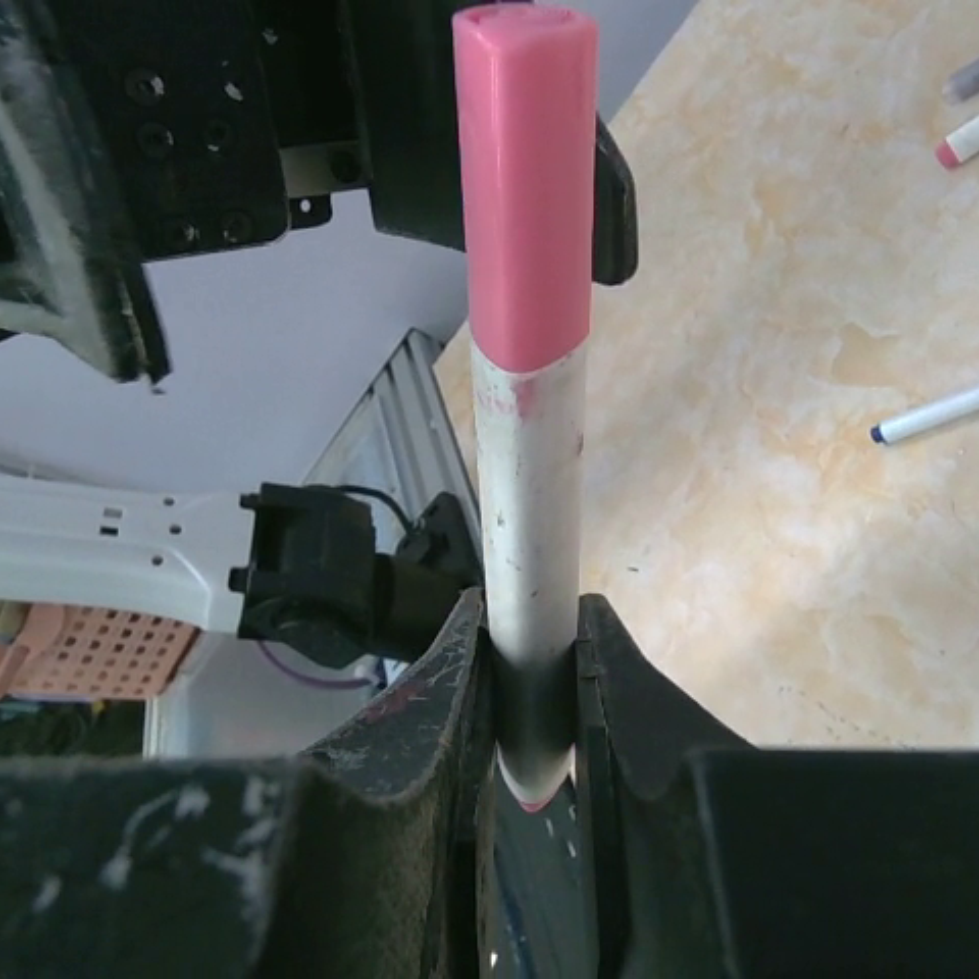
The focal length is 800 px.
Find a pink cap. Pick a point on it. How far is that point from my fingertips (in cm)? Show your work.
Where the fingertips would meet: at (546, 604), depth ~ 14.9 cm
Pink cap: at (523, 60), depth ~ 6.2 cm
Forward = object depth - fingertip depth = 6.2 - 14.9 = -8.7 cm
Right of the fingertips ~ 0.0 cm
Down from the fingertips ~ -5.4 cm
Distance = sqrt(forward**2 + right**2 + down**2) = sqrt((-8.7)**2 + 0.0**2 + (-5.4)**2) = 10.2 cm
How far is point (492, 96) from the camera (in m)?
0.064
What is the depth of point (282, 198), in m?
0.145
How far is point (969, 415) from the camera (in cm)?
31.2
